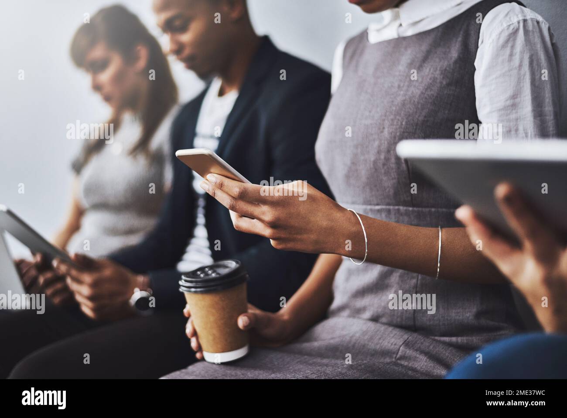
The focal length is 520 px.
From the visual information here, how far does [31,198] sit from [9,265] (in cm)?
72

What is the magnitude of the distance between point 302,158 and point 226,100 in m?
0.33

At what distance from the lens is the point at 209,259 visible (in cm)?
139

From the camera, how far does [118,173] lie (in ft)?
5.60

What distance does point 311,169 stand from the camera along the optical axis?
1.23 metres

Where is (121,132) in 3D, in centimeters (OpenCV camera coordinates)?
(-55, -26, 177)

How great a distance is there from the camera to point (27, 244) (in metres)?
1.23

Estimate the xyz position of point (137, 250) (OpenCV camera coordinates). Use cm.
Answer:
(-42, 12, 150)

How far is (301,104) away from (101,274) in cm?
64

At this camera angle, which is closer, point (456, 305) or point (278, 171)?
point (456, 305)

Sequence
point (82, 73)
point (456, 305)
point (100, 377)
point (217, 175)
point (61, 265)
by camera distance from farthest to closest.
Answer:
point (82, 73), point (61, 265), point (100, 377), point (456, 305), point (217, 175)

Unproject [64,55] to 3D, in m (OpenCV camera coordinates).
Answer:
(-0.80, -0.56, 1.89)

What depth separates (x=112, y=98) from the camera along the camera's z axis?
180 centimetres

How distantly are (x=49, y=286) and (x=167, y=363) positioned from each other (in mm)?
450

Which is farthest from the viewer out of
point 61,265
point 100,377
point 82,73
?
point 82,73

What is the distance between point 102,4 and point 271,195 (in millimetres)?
1422

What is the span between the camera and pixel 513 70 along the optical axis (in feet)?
2.64

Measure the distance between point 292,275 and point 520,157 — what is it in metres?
0.87

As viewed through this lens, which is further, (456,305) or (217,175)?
(456,305)

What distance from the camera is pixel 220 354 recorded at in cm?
90

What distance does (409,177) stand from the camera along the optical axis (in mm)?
885

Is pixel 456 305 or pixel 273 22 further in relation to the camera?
pixel 273 22

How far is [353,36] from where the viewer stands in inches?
50.6
